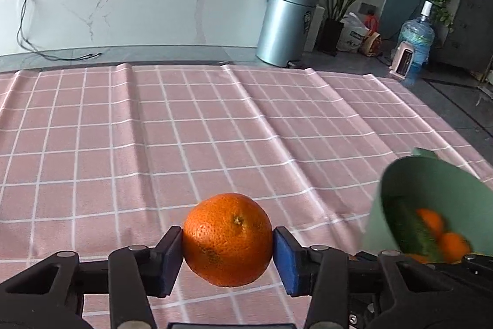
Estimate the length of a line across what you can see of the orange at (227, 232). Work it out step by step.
Physical size ≈ 4.2 cm
Opposite edges: (227, 194), (227, 286)
Size in the image = 286 - 194 = 92 px
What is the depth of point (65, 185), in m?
0.286
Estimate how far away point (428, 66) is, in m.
2.535
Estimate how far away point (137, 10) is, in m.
1.451
